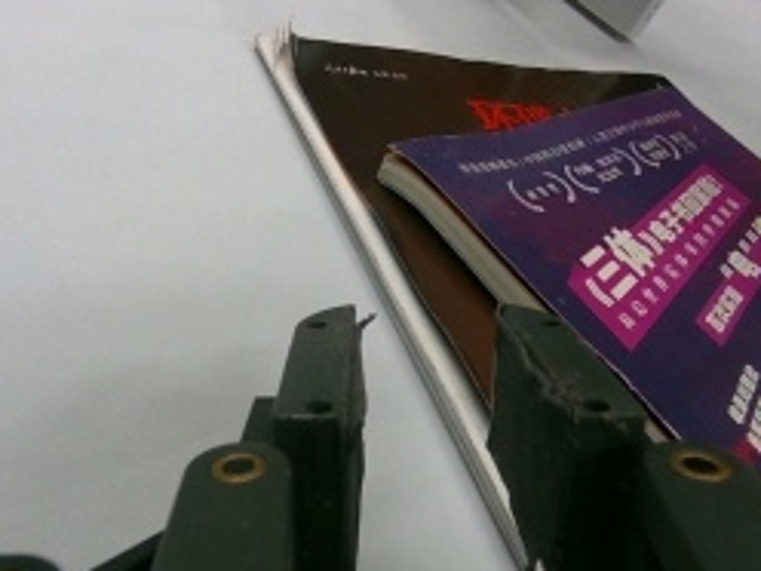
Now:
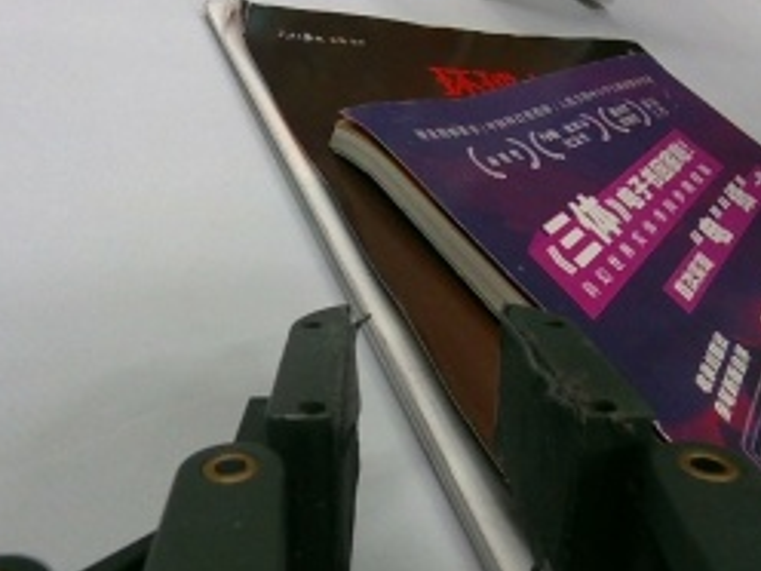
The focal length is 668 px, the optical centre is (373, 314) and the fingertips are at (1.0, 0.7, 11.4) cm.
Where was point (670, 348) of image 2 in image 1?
[703, 380]
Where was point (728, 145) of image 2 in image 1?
[755, 180]
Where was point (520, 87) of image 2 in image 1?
[554, 121]
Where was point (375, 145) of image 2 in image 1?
[422, 179]
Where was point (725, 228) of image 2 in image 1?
[754, 262]
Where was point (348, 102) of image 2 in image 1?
[394, 136]
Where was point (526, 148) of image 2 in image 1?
[562, 182]
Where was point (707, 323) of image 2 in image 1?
[738, 356]
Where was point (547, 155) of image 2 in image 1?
[583, 188]
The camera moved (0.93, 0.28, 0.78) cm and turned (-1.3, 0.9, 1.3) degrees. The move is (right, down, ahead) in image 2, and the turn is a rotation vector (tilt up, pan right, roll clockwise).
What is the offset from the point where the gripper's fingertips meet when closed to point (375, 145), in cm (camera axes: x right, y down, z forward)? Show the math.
In image 1: (422, 179)
Lens distortion: small
Corrected for the turn = (422, 179) rotated by (1.3, -0.9, -1.3) degrees = (408, 162)
Disparity in x = 408 - 375 = 33 px
Pixels from centre = 408 - 373 = 35 px
Depth = (focal length × move right - pixels from centre × move ahead) / disparity = (668 × 0.93 - 35 × 0.78) / 33 = (621.24 - 27.3) / 33 = 593.94 / 33 = 18.0 cm
Right of the camera = (x - centre x) × depth / focal length = (375 - 373) × 18.0 / 668 = 0.1 cm
Down from the camera = (y - centre y) × depth / focal length = (145 - 314) × 18.0 / 668 = -4.6 cm
From the fingertips = (right, down, depth) - fingertips = (0.1, -4.6, 18.0) - (1.0, 0.7, 11.4) = (-0.9, -5.3, 6.6) cm
Between the fingers? no
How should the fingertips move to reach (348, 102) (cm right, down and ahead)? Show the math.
In image 1: (394, 136)
Lens distortion: small
Corrected for the turn = (394, 136) rotated by (1.3, -0.9, -1.3) degrees = (379, 119)
Disparity in x = 379 - 348 = 31 px
Pixels from centre = 379 - 373 = 6 px
Depth = (focal length × move right - pixels from centre × move ahead) / disparity = (668 × 0.93 - 6 × 0.78) / 31 = (621.24 - 4.68) / 31 = 616.56 / 31 = 19.9 cm
Right of the camera = (x - centre x) × depth / focal length = (348 - 373) × 19.9 / 668 = -0.7 cm
Down from the camera = (y - centre y) × depth / focal length = (102 - 314) × 19.9 / 668 = -6.3 cm
From the fingertips = (right, down, depth) - fingertips = (-0.7, -6.3, 19.9) - (1.0, 0.7, 11.4) = (-1.7, -7.0, 8.5) cm
Between the fingers? no
